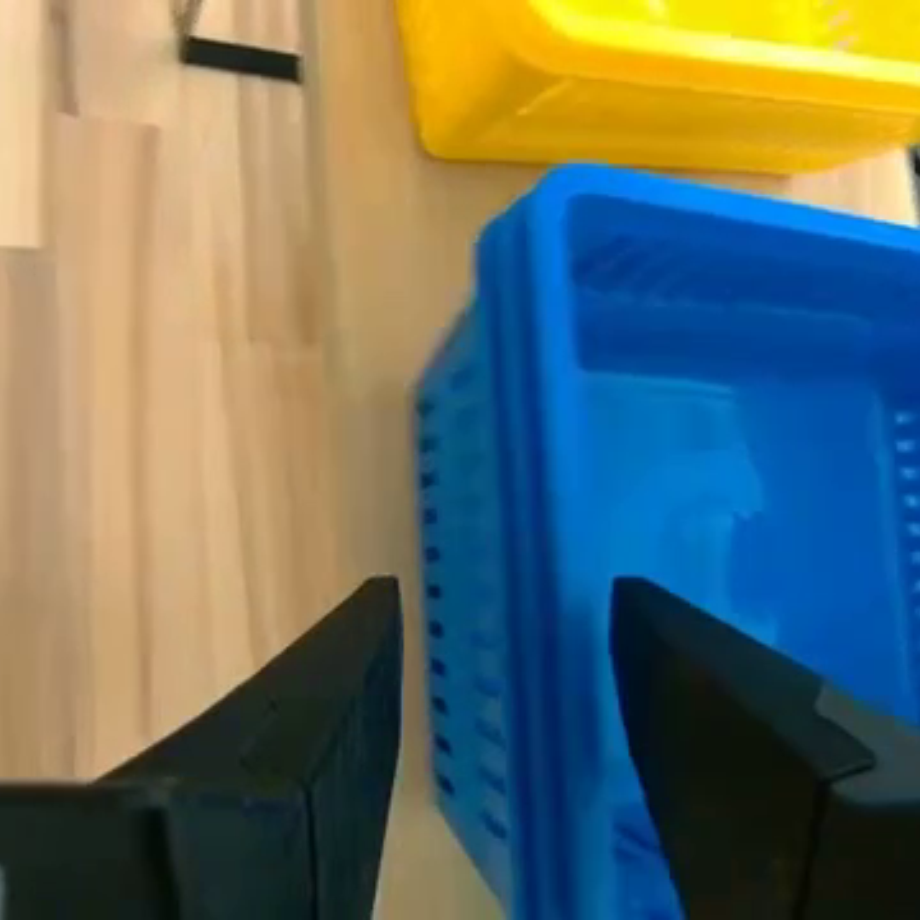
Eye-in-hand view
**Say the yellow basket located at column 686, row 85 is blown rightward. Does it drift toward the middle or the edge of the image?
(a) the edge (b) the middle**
(a) the edge

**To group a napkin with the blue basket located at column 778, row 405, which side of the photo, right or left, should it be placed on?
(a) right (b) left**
(a) right

